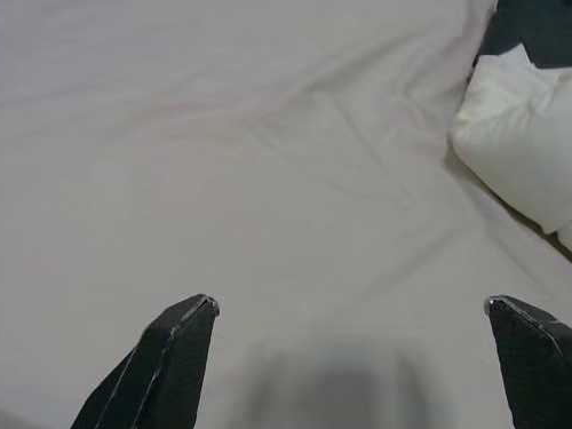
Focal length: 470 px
the depth at the spot at pixel (x=151, y=208)?
Options: 0.18 meters | 0.31 meters | 0.11 meters | 0.06 meters
=> 0.31 meters
Say how far the spot at pixel (x=445, y=98) is from the spot at pixel (x=175, y=169).
Options: 0.10 meters | 0.03 meters | 0.20 meters | 0.05 meters
=> 0.20 meters
What's the camera depth reading for the spot at pixel (x=562, y=169)?
Options: 0.43 meters | 0.29 meters | 0.66 meters
=> 0.29 meters
What is the distance between the camera and the spot at pixel (x=175, y=169)?
Options: 0.33 meters | 0.46 meters
=> 0.33 meters
What's the distance between the spot at pixel (x=430, y=191) and the spot at pixel (x=151, y=208)?
Options: 0.12 meters | 0.18 meters
=> 0.18 meters
What distance is the spot at pixel (x=430, y=191) from the camera at?
Options: 0.17 meters | 0.10 meters | 0.30 meters | 0.53 meters
=> 0.30 meters
Could you tell me how far apart the spot at pixel (x=562, y=169) and the spot at pixel (x=435, y=112) really are?
Options: 0.10 meters | 0.07 meters
=> 0.10 meters
